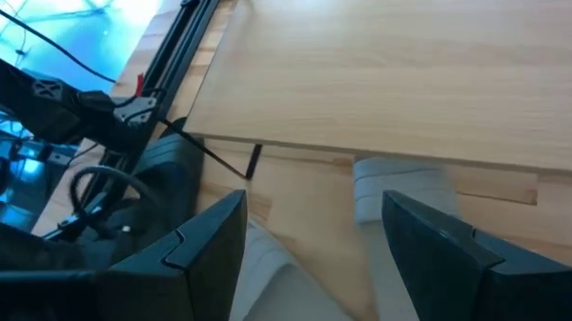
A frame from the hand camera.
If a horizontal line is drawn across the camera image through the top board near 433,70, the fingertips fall below it.
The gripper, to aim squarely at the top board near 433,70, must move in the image up.
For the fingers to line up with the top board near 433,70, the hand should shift 4 in to the right.
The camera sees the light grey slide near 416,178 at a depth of 14 in.
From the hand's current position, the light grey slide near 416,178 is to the right.
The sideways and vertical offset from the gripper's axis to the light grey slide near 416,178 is 5 in to the right and 4 in down.
